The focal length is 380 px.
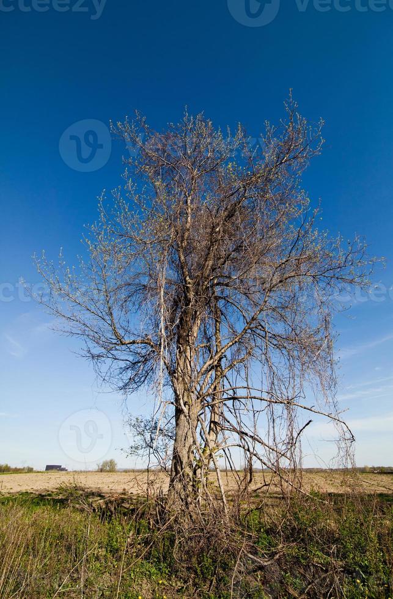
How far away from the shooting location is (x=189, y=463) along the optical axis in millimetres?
6027

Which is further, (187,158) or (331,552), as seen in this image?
(187,158)

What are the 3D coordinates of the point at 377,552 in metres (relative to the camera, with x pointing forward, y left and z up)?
(5.27, -2.49, -3.48)

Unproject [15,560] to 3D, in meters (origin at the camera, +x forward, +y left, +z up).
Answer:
(4.95, 2.34, -3.37)

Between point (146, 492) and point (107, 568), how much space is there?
96 cm

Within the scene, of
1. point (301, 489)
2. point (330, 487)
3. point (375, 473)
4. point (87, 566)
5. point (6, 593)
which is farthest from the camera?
point (375, 473)

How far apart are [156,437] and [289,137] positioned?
5.38m

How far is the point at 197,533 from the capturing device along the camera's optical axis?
4.68 metres

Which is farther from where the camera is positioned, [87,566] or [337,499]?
[337,499]

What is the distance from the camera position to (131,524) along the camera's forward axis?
6629 millimetres

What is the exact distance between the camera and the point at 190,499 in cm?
536

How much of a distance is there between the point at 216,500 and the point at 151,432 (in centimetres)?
159

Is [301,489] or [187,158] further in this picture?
[187,158]

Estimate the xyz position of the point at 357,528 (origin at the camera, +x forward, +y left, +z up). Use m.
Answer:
(5.95, -2.51, -3.56)

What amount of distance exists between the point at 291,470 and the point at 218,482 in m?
1.07

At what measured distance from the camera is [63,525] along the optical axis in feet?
20.5

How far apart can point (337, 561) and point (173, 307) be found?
176 inches

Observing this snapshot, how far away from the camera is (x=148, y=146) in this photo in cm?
761

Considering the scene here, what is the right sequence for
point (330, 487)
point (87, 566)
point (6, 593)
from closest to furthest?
point (6, 593)
point (87, 566)
point (330, 487)

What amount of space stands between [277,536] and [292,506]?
0.80 metres

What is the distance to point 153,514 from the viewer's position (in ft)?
18.2

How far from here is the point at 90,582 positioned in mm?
4348

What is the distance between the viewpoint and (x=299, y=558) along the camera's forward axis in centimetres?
493
